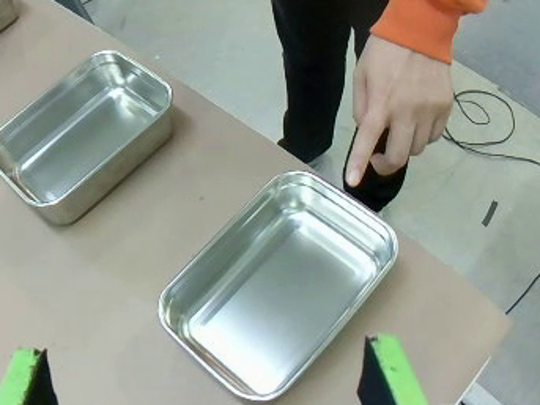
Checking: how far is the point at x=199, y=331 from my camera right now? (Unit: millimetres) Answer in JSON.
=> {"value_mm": 484}
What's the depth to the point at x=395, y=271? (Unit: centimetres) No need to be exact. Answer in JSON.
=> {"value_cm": 50}
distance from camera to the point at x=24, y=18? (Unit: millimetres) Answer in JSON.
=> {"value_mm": 714}
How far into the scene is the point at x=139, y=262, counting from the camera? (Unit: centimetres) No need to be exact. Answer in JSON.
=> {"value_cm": 52}
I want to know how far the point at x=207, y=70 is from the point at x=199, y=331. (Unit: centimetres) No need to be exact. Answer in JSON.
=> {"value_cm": 147}
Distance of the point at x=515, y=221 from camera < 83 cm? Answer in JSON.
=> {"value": false}
